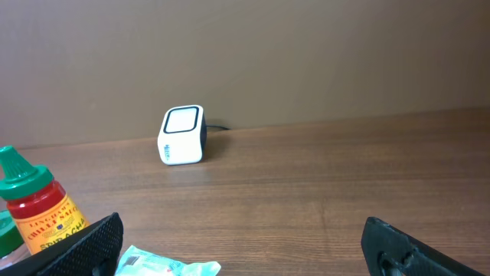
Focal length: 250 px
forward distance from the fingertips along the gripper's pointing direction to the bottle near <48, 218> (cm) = 10.7
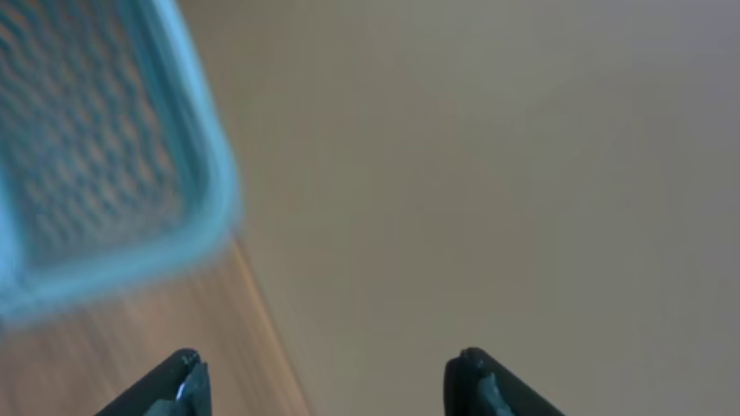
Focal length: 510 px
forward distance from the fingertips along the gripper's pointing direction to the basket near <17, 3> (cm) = 35.5
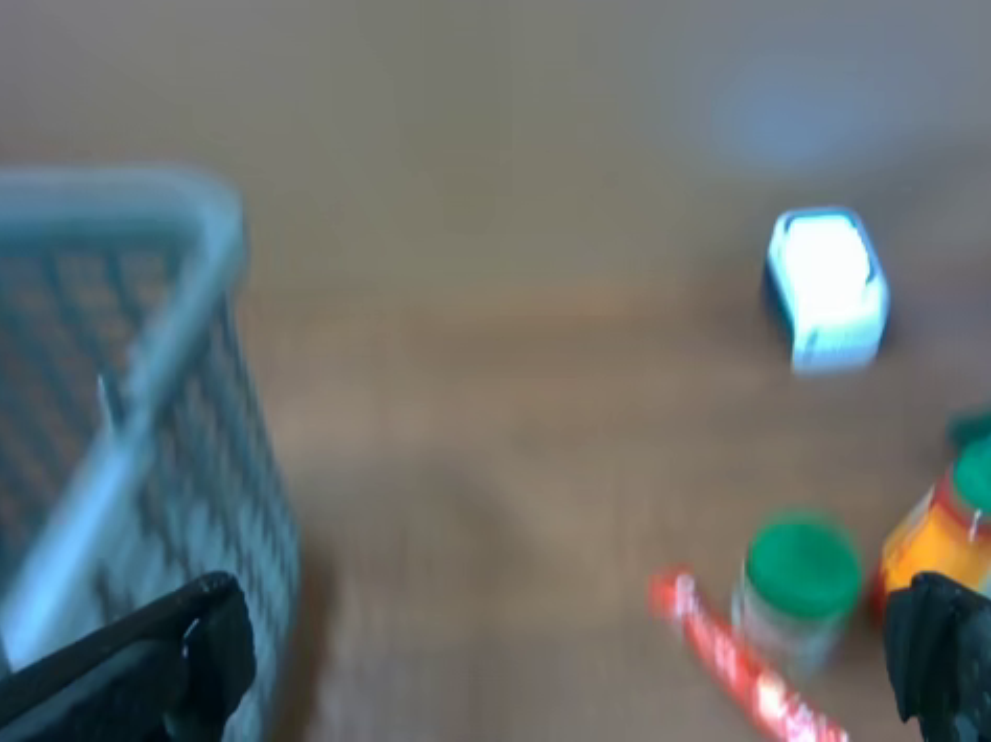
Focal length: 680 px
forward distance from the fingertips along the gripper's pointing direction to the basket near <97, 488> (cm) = 11.1
